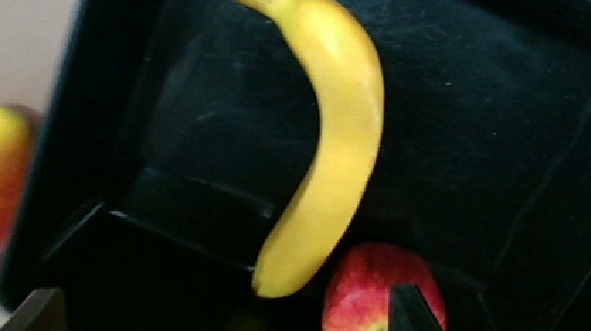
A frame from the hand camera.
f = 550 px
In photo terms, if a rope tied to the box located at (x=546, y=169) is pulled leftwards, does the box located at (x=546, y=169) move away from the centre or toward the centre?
Toward the centre
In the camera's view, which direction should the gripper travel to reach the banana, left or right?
Right
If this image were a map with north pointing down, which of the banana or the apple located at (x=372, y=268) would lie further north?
The apple
